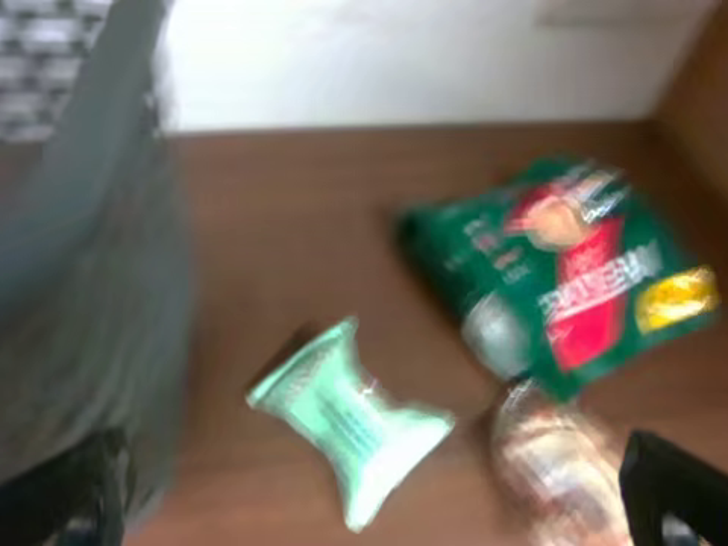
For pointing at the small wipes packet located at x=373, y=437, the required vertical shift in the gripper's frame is down.
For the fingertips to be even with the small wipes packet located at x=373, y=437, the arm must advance 17.9 cm.
